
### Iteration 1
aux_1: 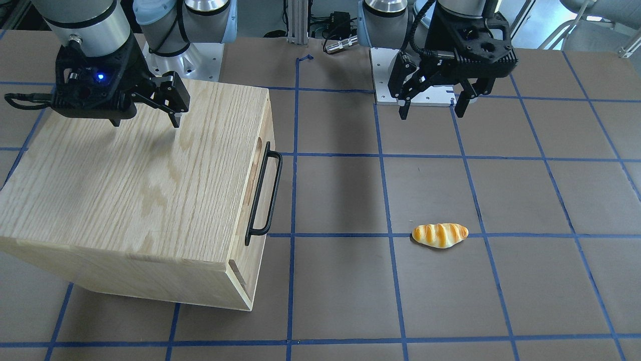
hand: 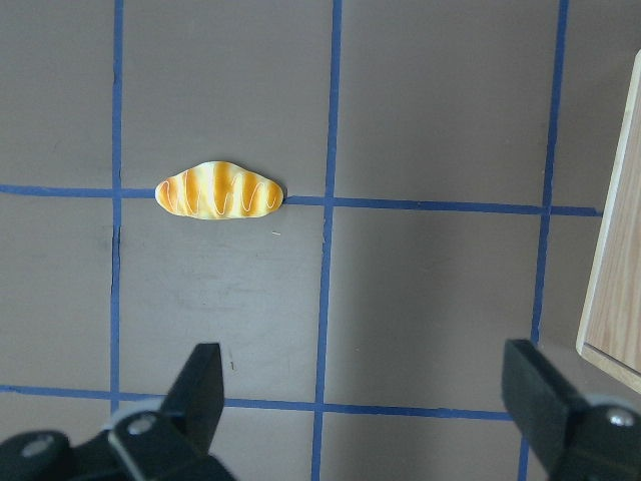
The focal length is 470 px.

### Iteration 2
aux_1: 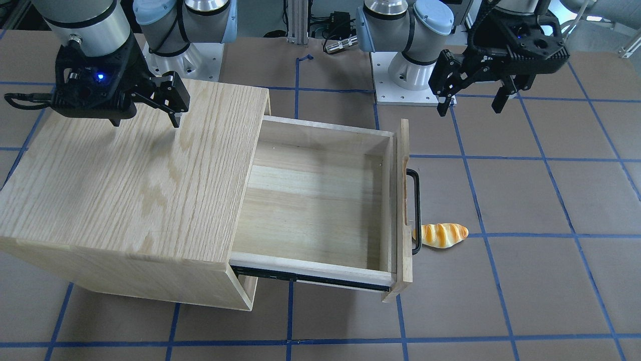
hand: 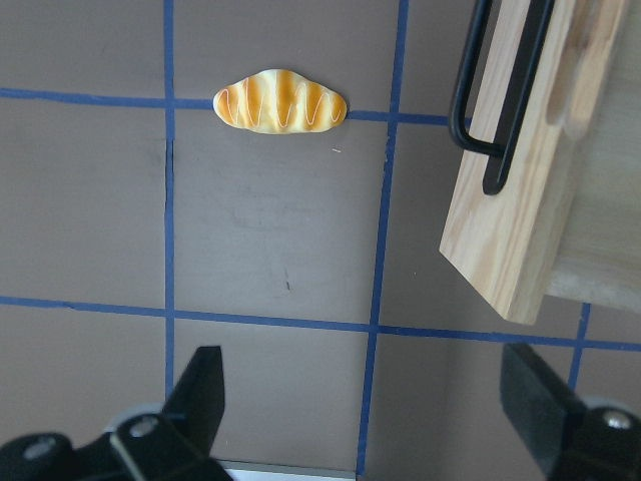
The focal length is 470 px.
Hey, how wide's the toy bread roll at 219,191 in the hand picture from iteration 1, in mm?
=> 58 millimeters
